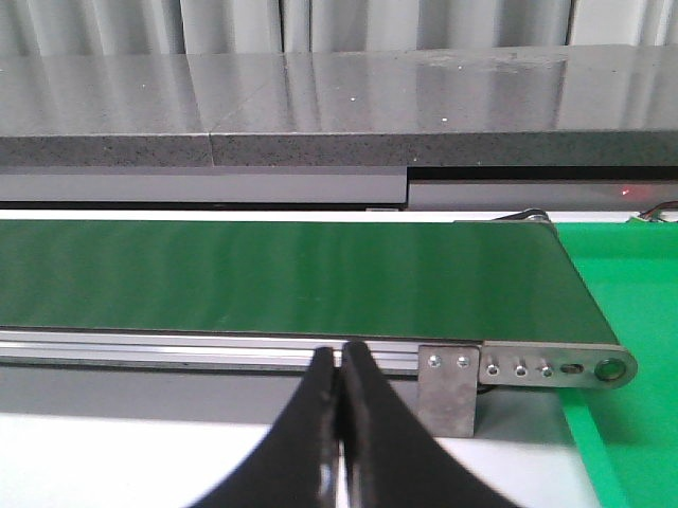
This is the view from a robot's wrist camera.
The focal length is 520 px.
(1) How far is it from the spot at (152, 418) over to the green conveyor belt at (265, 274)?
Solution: approximately 0.118 m
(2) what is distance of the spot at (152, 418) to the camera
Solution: approximately 0.343 m
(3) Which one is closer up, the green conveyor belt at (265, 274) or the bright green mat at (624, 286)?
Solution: the green conveyor belt
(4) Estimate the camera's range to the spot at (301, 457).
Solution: approximately 0.072 m
